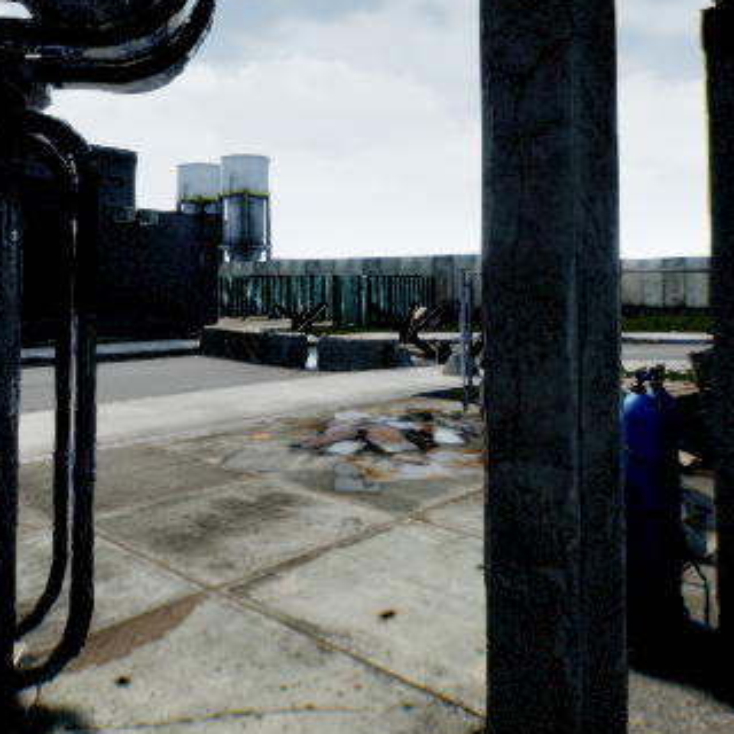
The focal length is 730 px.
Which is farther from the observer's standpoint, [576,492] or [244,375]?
[244,375]

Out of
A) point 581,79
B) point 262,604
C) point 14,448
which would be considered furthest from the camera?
point 262,604

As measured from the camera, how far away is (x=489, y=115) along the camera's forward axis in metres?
2.22

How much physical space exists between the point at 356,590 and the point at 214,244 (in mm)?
27173

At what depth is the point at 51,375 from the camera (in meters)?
17.1

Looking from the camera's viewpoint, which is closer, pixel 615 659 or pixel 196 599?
pixel 615 659

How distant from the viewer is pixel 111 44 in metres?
2.78

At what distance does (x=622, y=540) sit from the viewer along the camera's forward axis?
2416mm

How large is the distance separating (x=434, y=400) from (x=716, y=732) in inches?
364

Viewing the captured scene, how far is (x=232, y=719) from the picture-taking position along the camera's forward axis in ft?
12.0

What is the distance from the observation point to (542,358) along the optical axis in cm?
220

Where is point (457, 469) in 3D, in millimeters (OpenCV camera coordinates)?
(938, 1020, 8277)

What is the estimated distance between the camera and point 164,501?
6.91m

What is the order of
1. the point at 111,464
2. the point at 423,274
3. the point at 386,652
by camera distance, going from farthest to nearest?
1. the point at 423,274
2. the point at 111,464
3. the point at 386,652

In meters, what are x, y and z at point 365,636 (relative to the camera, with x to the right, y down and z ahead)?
(-0.03, 1.48, 4.48)

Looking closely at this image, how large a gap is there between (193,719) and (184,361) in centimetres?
1736

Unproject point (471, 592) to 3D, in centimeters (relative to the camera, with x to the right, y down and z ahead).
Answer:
(65, 140, 512)

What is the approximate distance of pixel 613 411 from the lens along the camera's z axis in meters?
2.33

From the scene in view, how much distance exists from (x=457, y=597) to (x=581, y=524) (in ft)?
9.90

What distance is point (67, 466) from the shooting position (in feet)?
12.6

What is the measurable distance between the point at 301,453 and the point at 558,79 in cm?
717

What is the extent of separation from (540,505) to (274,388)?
469 inches
